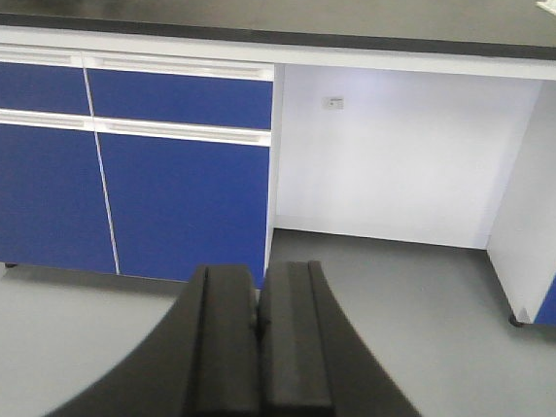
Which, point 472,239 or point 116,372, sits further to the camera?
point 472,239

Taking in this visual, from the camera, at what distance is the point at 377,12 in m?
1.00

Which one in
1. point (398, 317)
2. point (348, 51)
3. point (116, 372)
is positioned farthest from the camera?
point (398, 317)

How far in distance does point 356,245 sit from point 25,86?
98.9 centimetres

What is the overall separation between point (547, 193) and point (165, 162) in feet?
2.88

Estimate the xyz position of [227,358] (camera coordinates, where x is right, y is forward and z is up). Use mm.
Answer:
(-9, 86, -26)

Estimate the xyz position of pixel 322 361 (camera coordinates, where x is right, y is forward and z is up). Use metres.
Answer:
(0.007, 0.083, -0.025)

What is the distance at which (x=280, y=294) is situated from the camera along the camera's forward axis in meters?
0.10

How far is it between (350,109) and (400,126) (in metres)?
0.14

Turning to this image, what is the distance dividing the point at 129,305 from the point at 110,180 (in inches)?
14.41

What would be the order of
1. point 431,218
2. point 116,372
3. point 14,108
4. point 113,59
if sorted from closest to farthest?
point 116,372, point 113,59, point 14,108, point 431,218

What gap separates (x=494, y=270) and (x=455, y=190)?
0.853 feet

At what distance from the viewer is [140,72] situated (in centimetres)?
94.3

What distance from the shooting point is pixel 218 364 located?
0.277 feet

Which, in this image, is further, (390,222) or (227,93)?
(390,222)

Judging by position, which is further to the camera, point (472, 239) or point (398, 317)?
point (472, 239)

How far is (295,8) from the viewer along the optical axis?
1002 mm

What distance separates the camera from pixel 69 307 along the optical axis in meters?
1.26

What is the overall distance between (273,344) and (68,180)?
1.14m

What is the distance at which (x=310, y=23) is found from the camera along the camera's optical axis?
2.988ft

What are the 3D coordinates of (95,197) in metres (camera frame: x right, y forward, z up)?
(-0.433, 1.135, 0.026)

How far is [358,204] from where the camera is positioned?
57.83 inches

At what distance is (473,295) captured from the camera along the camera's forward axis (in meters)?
1.36
